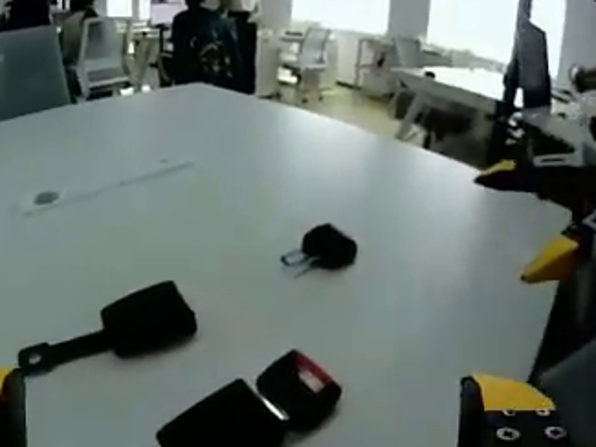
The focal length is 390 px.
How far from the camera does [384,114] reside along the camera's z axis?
162.66 inches

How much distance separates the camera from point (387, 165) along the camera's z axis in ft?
2.197

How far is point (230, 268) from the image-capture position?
0.390m

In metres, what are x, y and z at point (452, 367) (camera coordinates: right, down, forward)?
(0.135, 0.124, 0.301)

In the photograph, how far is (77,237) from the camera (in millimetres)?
397

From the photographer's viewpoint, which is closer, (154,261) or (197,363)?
(197,363)

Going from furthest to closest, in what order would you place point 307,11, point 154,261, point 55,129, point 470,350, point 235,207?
1. point 307,11
2. point 55,129
3. point 235,207
4. point 154,261
5. point 470,350

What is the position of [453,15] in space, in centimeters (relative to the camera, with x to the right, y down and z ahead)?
(195.9, -239.9, 389.8)

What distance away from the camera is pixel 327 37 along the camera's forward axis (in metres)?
4.500

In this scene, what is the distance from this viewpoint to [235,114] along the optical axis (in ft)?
2.839

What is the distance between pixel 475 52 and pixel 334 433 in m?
4.719

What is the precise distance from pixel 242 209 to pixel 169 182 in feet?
0.426

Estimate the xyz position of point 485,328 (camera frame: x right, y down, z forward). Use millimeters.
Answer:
(186, 105, 341)

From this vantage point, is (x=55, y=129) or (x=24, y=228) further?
(x=55, y=129)

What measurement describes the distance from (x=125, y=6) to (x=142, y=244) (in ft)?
19.967

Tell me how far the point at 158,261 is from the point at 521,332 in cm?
38.3

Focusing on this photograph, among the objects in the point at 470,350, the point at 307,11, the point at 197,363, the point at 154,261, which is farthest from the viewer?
the point at 307,11

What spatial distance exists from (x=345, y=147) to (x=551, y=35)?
405.3cm

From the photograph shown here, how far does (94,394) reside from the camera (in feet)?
0.777

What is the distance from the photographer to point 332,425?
249 millimetres

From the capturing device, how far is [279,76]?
4.705 metres

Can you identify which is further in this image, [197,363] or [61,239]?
[61,239]

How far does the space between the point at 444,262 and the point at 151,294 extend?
0.320 metres
